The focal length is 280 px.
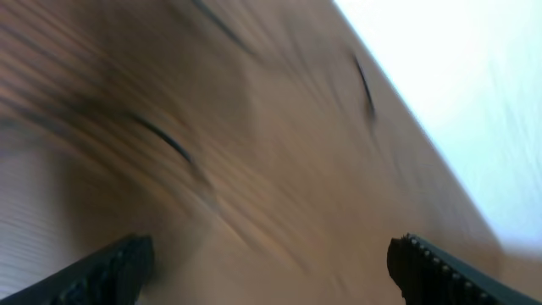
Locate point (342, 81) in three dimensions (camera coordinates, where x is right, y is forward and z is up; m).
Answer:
(0.104, 0.410, 0.106)

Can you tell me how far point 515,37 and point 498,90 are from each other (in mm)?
95

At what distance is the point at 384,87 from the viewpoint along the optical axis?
1.611 feet

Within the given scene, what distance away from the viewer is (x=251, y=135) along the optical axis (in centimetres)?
29.7

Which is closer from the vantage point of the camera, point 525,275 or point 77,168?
point 77,168

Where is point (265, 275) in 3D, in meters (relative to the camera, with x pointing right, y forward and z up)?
(-0.008, 0.296, -0.133)

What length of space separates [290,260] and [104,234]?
0.649 ft

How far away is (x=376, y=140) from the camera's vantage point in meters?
0.46

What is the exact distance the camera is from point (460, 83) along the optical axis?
0.43 metres

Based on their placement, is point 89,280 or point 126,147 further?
point 126,147

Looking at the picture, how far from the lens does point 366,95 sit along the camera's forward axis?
452 mm

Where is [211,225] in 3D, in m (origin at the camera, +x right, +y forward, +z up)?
(-0.058, 0.259, -0.069)

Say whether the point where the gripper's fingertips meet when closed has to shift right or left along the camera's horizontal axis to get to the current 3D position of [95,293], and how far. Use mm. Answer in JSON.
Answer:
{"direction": "left", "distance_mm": 44}

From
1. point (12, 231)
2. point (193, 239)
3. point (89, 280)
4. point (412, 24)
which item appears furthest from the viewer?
point (412, 24)

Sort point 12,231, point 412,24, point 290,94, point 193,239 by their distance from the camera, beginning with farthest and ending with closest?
point 412,24 → point 290,94 → point 193,239 → point 12,231

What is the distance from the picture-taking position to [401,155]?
51.8 centimetres

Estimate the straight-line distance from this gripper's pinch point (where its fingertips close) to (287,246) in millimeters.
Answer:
237

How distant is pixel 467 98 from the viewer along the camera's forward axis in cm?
45.4

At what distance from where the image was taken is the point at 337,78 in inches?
15.87

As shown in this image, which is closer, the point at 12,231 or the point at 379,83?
the point at 12,231

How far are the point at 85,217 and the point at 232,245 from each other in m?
0.13

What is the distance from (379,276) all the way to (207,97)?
0.39m

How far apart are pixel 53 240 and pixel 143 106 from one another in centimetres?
11.4

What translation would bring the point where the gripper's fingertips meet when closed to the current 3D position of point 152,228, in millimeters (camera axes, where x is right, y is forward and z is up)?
(-98, 130, -28)

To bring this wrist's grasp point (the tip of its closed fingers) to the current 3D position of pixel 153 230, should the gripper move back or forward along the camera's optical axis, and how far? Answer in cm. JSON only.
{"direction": "forward", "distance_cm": 13.0}

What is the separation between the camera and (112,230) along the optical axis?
206 mm

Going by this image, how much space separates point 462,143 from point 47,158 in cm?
65.0
